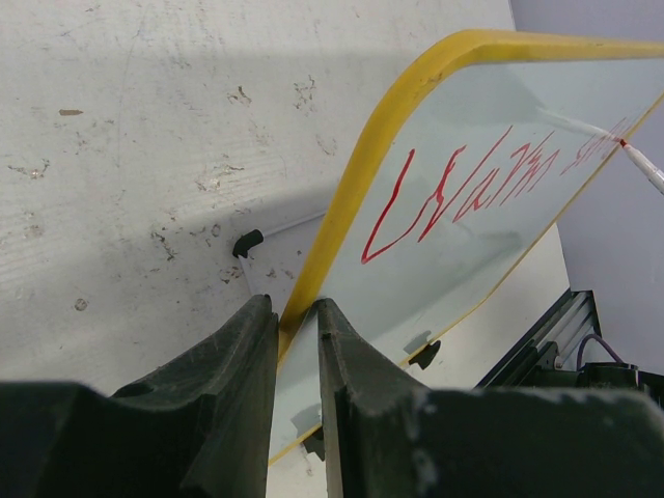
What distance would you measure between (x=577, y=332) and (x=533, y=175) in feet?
2.156

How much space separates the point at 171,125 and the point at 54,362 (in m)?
0.160

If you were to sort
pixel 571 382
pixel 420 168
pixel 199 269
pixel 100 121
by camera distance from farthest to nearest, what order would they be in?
pixel 571 382 → pixel 199 269 → pixel 100 121 → pixel 420 168

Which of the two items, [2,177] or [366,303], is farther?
[2,177]

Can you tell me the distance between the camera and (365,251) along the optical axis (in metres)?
0.148

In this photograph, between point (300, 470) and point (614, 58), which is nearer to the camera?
point (614, 58)

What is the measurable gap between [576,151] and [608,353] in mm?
745

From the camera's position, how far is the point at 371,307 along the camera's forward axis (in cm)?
19.6

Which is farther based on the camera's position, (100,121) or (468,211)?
(100,121)

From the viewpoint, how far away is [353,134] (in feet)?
1.387

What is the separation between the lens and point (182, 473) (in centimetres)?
5.5

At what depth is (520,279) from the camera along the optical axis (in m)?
0.656

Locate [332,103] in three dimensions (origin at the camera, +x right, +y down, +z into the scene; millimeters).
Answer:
(0, -131, 406)

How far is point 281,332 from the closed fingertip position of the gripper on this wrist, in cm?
1.0

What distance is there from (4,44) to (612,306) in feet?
3.034

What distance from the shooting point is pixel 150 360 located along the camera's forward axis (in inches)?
10.43

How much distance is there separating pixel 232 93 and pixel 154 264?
0.140 meters

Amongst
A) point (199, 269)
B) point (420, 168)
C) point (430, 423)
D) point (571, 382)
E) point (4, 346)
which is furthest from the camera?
point (571, 382)

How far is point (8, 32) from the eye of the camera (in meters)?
0.228

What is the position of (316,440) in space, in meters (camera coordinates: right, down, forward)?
(-0.012, 0.145, 0.337)

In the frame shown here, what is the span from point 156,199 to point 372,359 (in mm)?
227

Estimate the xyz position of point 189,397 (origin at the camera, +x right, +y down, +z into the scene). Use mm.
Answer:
(-22, 23, 67)

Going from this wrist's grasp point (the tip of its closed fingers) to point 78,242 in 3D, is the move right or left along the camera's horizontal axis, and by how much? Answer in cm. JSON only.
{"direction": "left", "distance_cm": 12.9}

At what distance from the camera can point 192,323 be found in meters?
0.287

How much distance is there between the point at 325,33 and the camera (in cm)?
40.8

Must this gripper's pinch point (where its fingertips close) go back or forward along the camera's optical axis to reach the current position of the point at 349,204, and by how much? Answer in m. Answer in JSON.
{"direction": "back", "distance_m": 0.030}

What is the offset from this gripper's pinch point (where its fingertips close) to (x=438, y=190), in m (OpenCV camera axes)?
(0.049, -0.039, 0.007)
